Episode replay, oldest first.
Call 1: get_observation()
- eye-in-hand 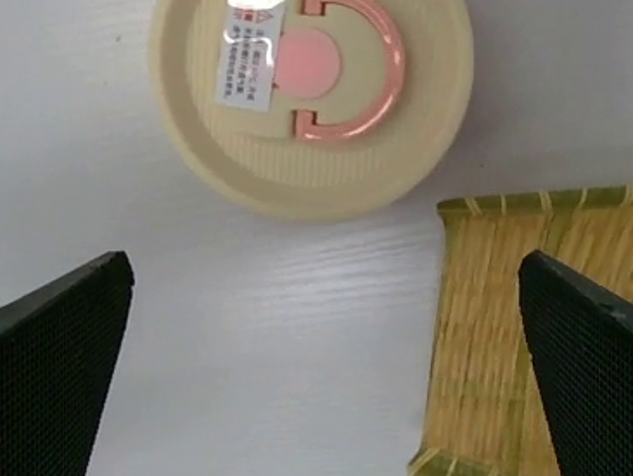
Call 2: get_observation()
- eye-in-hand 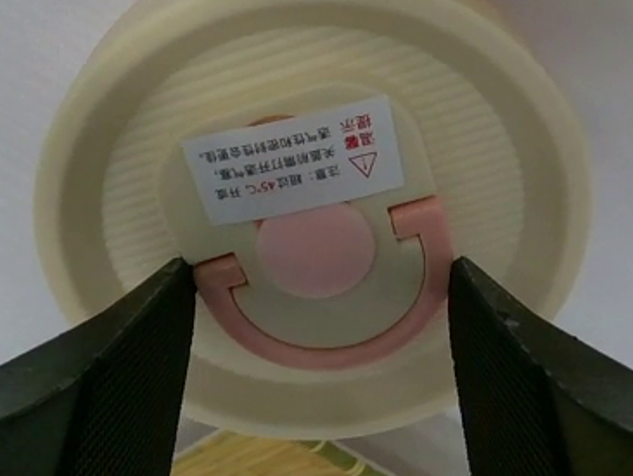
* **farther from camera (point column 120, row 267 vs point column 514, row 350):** point column 120, row 267
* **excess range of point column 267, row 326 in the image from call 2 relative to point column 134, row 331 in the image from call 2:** 46 mm
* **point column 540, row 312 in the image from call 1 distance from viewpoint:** 142 mm
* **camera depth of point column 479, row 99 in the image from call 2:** 126 mm
